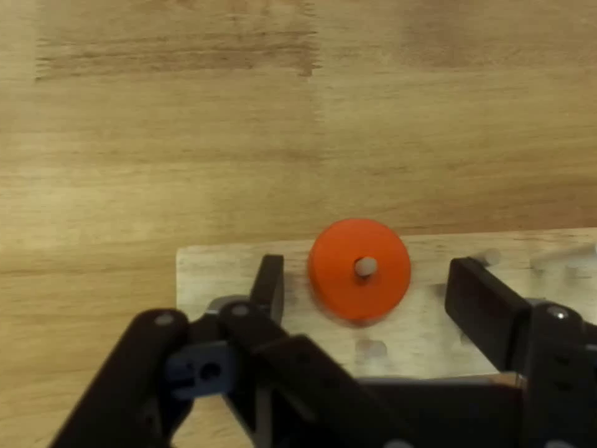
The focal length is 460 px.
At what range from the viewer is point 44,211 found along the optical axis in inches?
7.73

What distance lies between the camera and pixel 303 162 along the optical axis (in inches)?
8.65

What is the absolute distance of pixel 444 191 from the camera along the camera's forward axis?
8.99 inches

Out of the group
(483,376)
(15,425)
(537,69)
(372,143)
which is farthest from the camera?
(537,69)

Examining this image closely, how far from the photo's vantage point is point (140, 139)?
0.686ft

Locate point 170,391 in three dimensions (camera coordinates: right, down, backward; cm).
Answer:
(-3.1, 4.0, -10.9)

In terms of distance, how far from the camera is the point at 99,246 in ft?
0.65

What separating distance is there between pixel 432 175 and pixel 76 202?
6.63 inches

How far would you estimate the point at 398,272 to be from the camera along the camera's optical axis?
0.619ft

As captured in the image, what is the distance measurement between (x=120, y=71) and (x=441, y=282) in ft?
0.59

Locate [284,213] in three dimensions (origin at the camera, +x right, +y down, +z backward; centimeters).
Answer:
(-0.7, -0.5, -21.3)

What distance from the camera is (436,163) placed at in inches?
9.08

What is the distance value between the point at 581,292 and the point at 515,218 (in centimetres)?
4.5

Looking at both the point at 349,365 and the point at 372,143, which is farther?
the point at 372,143

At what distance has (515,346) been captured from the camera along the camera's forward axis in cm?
13.0

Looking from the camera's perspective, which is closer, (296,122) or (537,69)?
(296,122)

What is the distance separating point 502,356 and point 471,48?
0.17 metres

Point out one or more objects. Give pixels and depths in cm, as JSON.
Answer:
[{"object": "pale wooden board", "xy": [218, 273], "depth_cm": 19.8}, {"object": "red-orange disc", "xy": [342, 286], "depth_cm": 18.6}]
